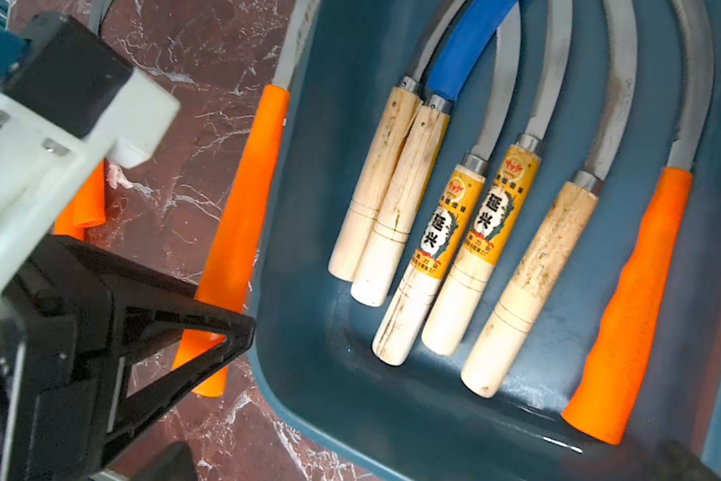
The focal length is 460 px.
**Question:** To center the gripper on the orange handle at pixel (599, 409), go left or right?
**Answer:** right

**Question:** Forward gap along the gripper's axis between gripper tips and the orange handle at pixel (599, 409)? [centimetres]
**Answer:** 11.4 cm

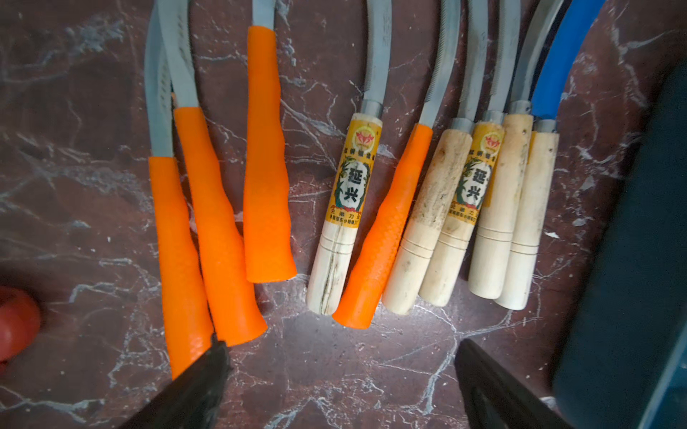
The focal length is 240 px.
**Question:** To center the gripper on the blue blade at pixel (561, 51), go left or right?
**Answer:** right

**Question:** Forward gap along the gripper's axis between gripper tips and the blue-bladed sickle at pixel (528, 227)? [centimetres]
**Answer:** 9.5 cm

